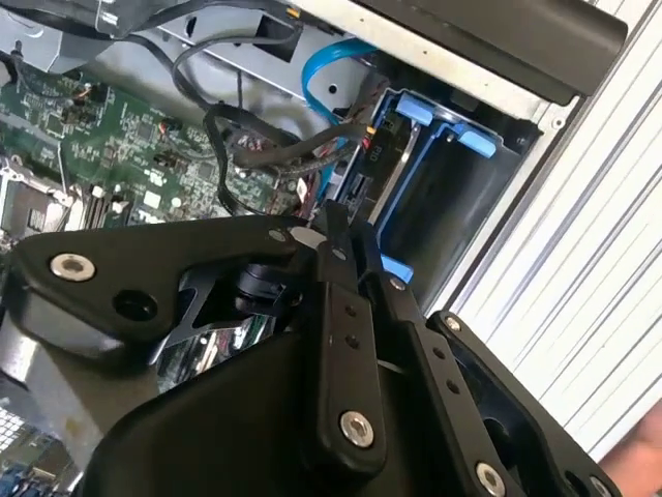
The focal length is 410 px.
Could you figure out which of the spot at pixel (519, 286) and the black connector @ (378, 155) is farther away? Tell me briefly.
The spot at pixel (519, 286).
Identify whichever of the spot at pixel (49, 28) and the spot at pixel (172, 179) lies farther from the camera. Answer in a sentence.
The spot at pixel (172, 179) is further away.
Which would the camera see as farther away: the spot at pixel (173, 249) or the spot at pixel (211, 104)? Answer in a sentence.
The spot at pixel (211, 104) is more distant.
What's the camera depth reading for the spot at pixel (169, 188) in centimeters? Answer in a sentence.
It's 35.6 cm away.
Give me the depth of the spot at pixel (508, 340). [centimeters] Answer in a sentence.
It's about 37.9 cm away.
What distance is there between the black connector @ (378, 155) and the spot at pixel (211, 104) in centimeters? Tell me briefly.
Just about 20.3 cm.
